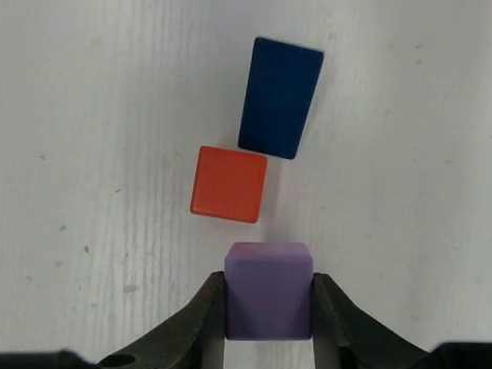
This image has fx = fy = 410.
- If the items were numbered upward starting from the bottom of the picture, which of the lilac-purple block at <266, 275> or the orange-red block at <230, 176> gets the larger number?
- the orange-red block
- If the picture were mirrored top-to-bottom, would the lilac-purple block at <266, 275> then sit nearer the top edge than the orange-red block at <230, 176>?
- yes
